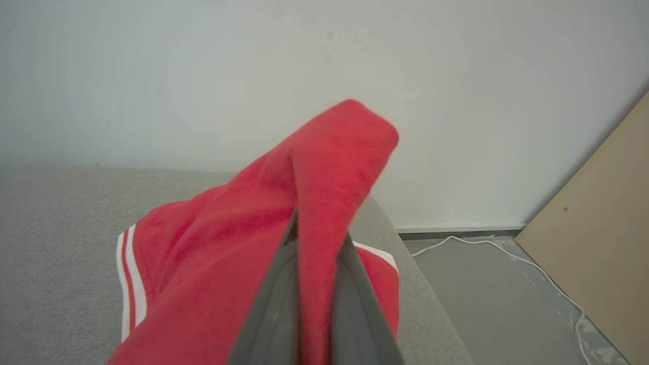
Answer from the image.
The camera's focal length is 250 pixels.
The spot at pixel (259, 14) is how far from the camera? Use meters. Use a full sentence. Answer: The range from the camera to the spot at pixel (259, 14) is 0.347 meters.
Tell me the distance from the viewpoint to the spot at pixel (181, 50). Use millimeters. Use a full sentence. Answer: Relative to the camera, the spot at pixel (181, 50) sits at a depth of 357 millimeters.
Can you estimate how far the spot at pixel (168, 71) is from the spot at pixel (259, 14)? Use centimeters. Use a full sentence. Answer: The actual distance between the spot at pixel (259, 14) and the spot at pixel (168, 71) is close to 16.4 centimeters.
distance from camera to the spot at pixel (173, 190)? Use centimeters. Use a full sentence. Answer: From the lens, the spot at pixel (173, 190) is about 26.3 centimeters away.
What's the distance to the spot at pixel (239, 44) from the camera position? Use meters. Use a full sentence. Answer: The spot at pixel (239, 44) has a depth from the camera of 0.367 meters.
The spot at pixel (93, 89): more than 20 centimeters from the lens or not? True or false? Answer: true
